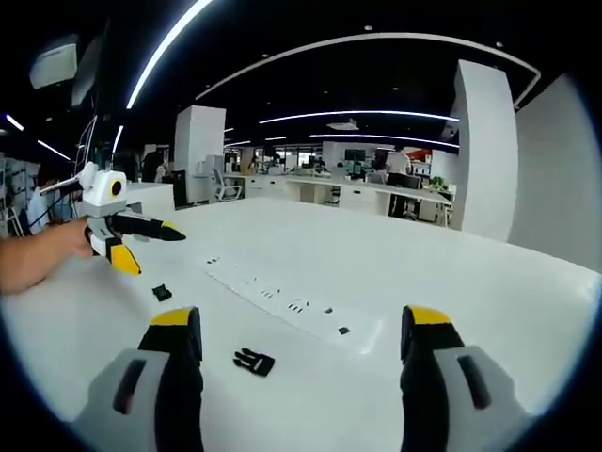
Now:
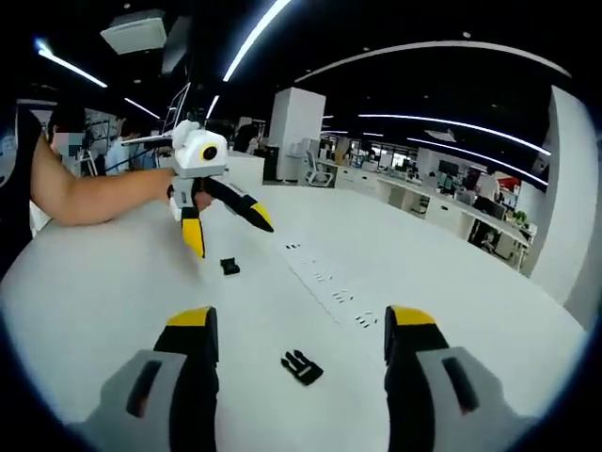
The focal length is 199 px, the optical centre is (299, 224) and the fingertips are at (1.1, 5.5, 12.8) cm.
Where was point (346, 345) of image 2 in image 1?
[287, 331]
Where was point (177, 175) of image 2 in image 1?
[91, 217]
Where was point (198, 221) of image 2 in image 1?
[124, 246]
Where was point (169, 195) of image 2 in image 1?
[88, 236]
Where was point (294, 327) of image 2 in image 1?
[234, 329]
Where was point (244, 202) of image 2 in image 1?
[153, 226]
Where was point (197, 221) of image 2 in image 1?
[123, 246]
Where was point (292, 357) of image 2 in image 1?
[242, 355]
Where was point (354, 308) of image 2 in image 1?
[283, 298]
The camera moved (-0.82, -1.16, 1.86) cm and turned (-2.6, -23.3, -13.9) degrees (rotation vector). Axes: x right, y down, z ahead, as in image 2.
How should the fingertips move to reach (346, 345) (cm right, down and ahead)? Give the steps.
Match in image 1: (287, 331)
Lens distortion: too large to triangulate
Estimated depth ≈ 15.2 cm
Right of the camera ≈ 4.2 cm
Down from the camera ≈ 10.8 cm
From the fingertips = (right, down, depth) − fingertips = (4.2, 10.8, 15.2) − (1.1, 5.5, 12.8) = (3.1, 5.3, 2.4) cm
Would the fingertips close on that exact spot? no
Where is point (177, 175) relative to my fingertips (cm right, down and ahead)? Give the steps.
Match in image 1: (91, 217)
Lens distortion: too large to triangulate
Estimated depth ≈ 25.4 cm
Right of the camera ≈ -18.5 cm
Down from the camera ≈ -7.4 cm
From the fingertips = (right, down, depth) − fingertips = (-18.5, -7.4, 25.4) − (1.1, 5.5, 12.8) = (-19.6, -12.9, 12.6) cm
Would the fingertips close on that exact spot? no
